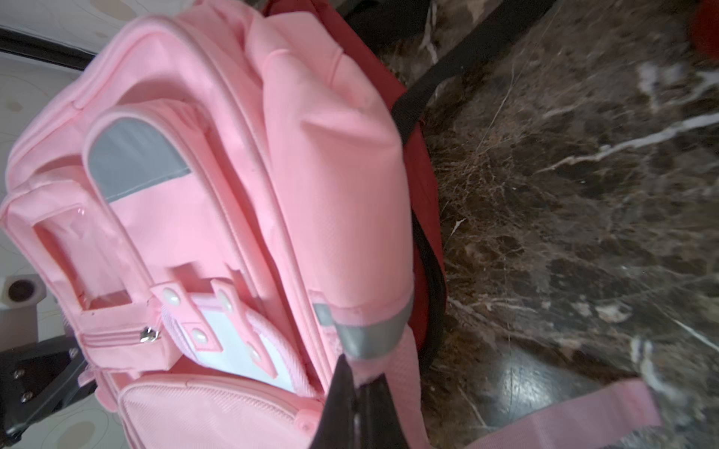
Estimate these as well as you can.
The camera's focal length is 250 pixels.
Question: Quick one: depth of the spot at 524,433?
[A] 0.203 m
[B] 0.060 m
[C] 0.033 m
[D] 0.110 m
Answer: [A] 0.203 m

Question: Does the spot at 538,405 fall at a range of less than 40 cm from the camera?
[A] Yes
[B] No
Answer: [A] Yes

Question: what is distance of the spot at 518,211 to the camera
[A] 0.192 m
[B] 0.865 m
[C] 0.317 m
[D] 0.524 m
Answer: [A] 0.192 m

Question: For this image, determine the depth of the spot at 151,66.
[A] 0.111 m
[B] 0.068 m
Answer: [A] 0.111 m

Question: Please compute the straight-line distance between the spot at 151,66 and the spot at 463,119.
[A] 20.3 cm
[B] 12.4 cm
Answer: [A] 20.3 cm

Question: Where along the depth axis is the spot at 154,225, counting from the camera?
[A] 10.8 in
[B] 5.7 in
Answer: [B] 5.7 in

